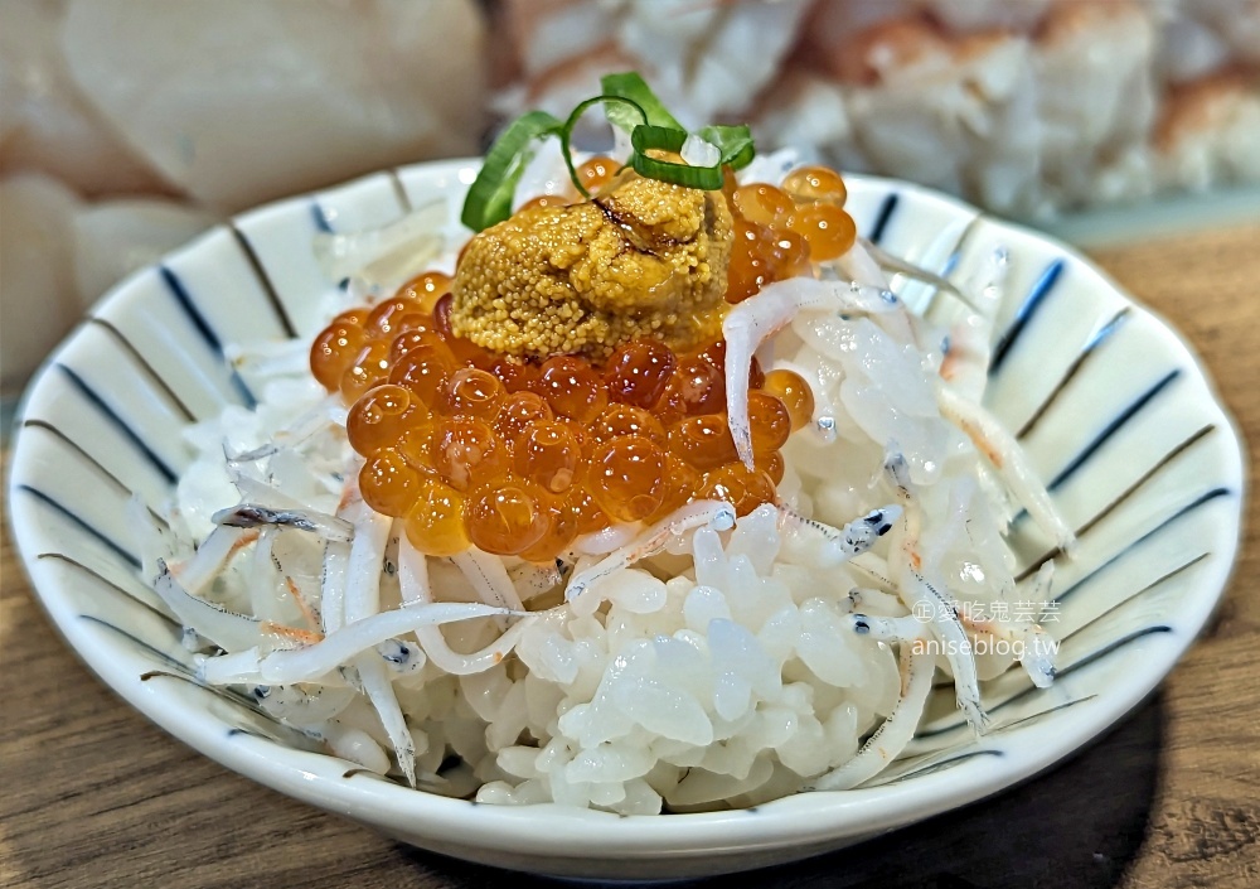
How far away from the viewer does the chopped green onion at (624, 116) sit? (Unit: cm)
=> 14.9
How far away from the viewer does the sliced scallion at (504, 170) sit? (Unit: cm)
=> 15.6
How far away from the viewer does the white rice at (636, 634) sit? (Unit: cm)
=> 12.9
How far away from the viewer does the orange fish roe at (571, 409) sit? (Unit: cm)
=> 13.2
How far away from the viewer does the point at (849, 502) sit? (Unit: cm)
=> 14.1
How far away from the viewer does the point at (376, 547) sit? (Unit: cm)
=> 13.1
